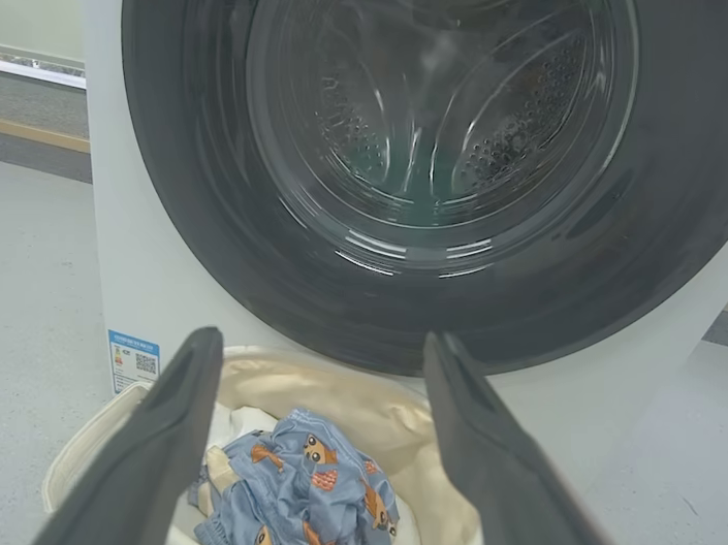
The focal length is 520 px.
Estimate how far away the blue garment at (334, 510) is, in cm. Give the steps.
Physical size ≈ 13.7 cm
Opposite edges: (235, 475), (394, 532)
Apparent size = √((394 - 235)² + (532 - 475)²) = 169 px
Depth = focal length × physical size / apparent size = 520 × 13.7 / 169 = 42.2 cm
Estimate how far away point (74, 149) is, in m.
1.26
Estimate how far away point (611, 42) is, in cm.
36.5
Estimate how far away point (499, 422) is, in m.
0.08
